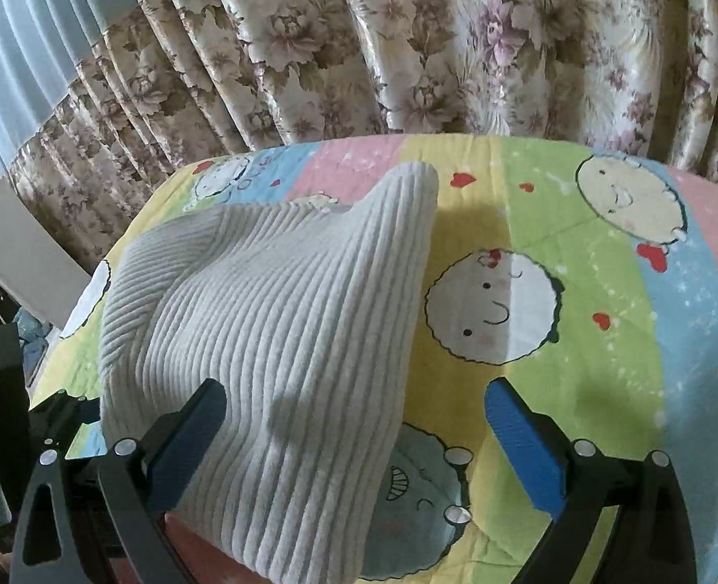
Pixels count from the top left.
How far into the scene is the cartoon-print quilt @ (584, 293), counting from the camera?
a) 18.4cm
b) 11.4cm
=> a) 18.4cm
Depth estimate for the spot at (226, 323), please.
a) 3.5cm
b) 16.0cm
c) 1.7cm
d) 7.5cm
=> b) 16.0cm
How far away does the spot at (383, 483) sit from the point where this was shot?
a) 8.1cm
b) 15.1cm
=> b) 15.1cm
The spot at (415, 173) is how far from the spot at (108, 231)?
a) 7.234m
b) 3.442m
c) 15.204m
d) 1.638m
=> d) 1.638m
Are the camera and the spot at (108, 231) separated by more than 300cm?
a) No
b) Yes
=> a) No
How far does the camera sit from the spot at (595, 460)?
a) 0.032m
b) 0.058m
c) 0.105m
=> b) 0.058m
